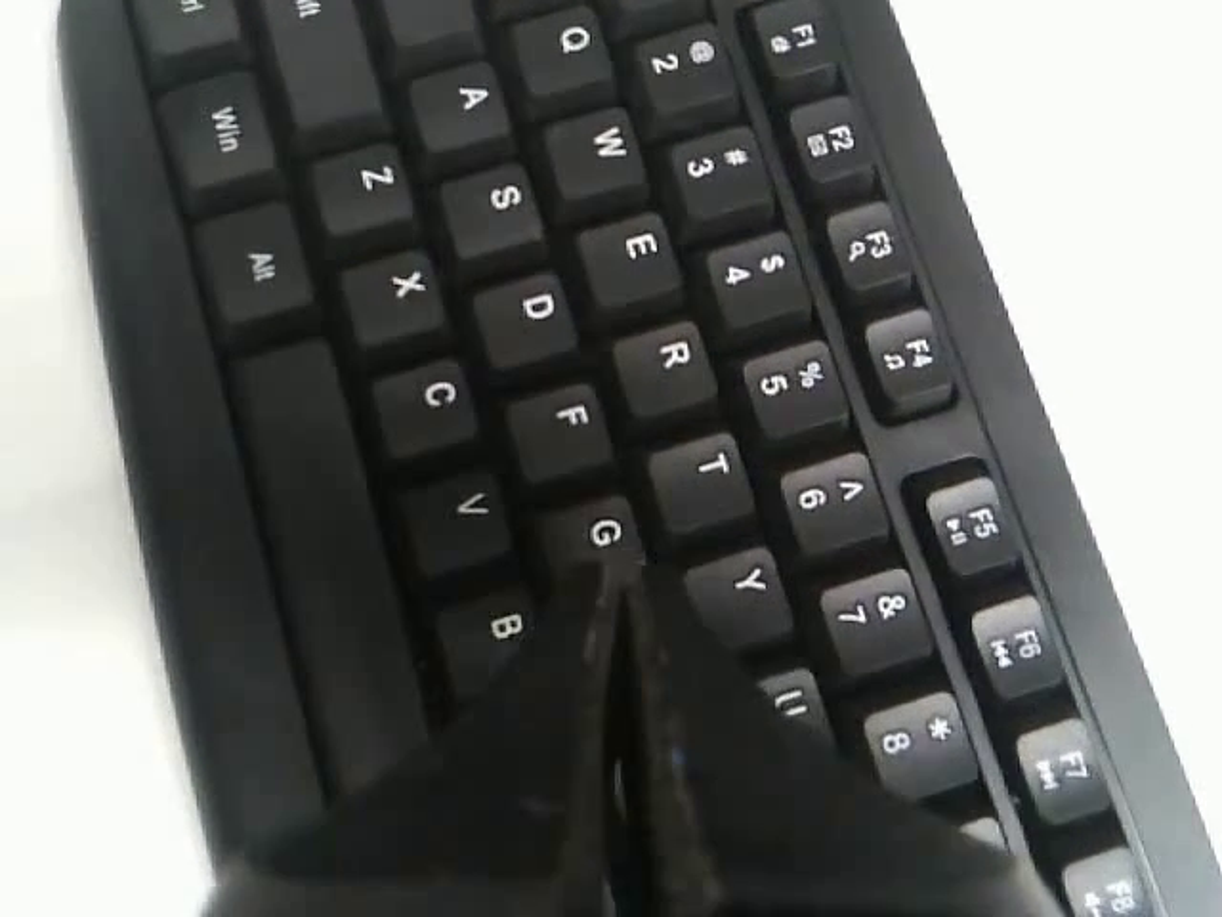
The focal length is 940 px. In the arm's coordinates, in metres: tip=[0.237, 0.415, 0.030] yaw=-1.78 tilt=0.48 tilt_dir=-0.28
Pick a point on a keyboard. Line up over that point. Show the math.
Keyboard: at (493, 295)
Going straight down, the gripper lands at: (610, 661)
Offset right in the image ≈ -0.020 m
Offset up in the image ≈ 0.057 m
Image right, in the arm's axes = (cos(yaw), sin(yaw)) = (cos(-1.78), sin(-1.78)) = (-0.208, -0.978)
Image up, in the arm's axes = (-sin(yaw), cos(yaw)) = (0.978, -0.208)
Move = offset right × image right + offset up × image up = -0.020 × (-0.208, -0.978) + 0.057 × (0.978, -0.208) = (0.060, 0.008) m
Target = tip + move = (0.237, 0.415) + (0.060, 0.008) = (0.297, 0.423) m
Length of the move = √(0.060² + 0.008²) = 0.061 m
Lined up to begin with (within 0.02 m)? 0.061 ≥ 0.02, so no
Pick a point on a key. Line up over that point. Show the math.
Key: at (319, 56)
Going straight down, the gripper lands at: (610, 661)
Offset right in the image ≈ -0.050 m
Offset up in the image ≈ 0.097 m
Image right, in the arm's axes = (cos(yaw), sin(yaw)) = (cos(-1.78), sin(-1.78)) = (-0.208, -0.978)
Image up, in the arm's axes = (-sin(yaw), cos(yaw)) = (0.978, -0.208)
Move = offset right × image right + offset up × image up = -0.050 × (-0.208, -0.978) + 0.097 × (0.978, -0.208) = (0.105, 0.029) m
Target = tip + move = (0.237, 0.415) + (0.105, 0.029) = (0.342, 0.444) m
Length of the move = √(0.105² + 0.029²) = 0.109 m
Lined up to begin with (within 0.02 m)? 0.109 ≥ 0.02, so no
